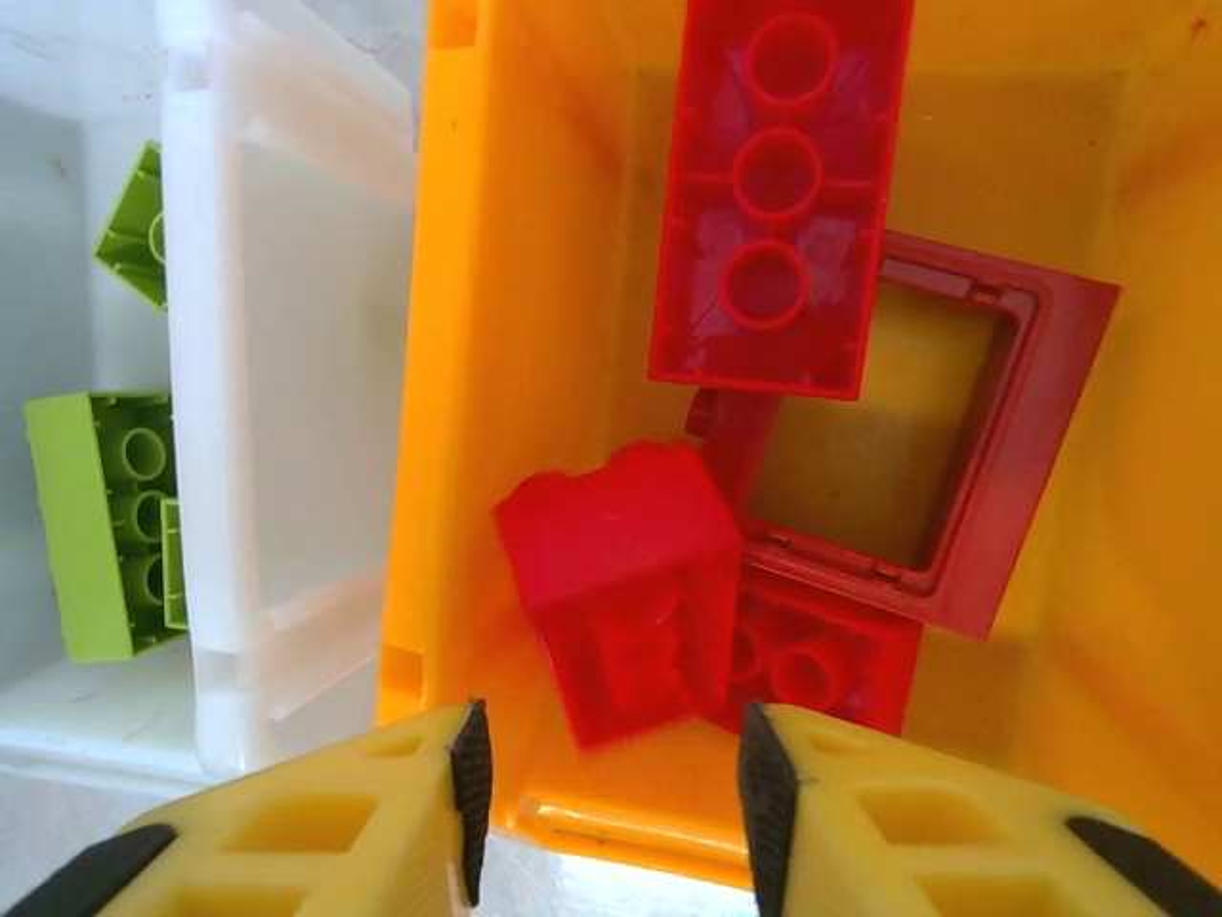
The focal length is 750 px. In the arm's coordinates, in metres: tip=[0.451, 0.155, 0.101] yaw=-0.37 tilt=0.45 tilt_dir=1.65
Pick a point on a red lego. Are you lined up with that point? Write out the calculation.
Red lego: pixel (625, 553)
Going straight down, the gripper lands at: (650, 669)
Offset right in the image ≈ -0.003 m
Offset up in the image ≈ 0.019 m
Image right, in the arm's axes = (cos(yaw), sin(yaw)) = (cos(-0.37), sin(-0.37)) = (0.932, -0.362)
Image up, in the arm's axes = (-sin(yaw), cos(yaw)) = (0.362, 0.932)
Move = offset right * image right + offset up * image up = -0.003 * (0.932, -0.362) + 0.019 * (0.362, 0.932) = (0.004, 0.019) m
Target = tip + move = (0.451, 0.155) + (0.004, 0.019) = (0.455, 0.174) m
Length of the move = sqrt(0.004^2 + 0.019^2) = 0.019 m
Lined up (within 0.02 m)? 0.019 < 0.02, so yes
